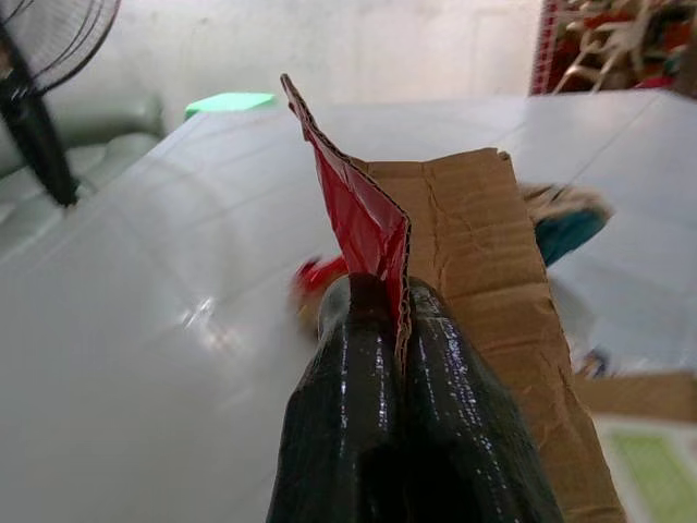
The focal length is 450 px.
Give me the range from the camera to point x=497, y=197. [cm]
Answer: ~14.8 centimeters
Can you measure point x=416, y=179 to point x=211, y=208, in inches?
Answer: ~11.3 inches
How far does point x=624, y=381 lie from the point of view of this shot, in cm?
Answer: ~18.4 centimeters
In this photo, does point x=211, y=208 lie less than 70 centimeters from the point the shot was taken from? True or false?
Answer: True
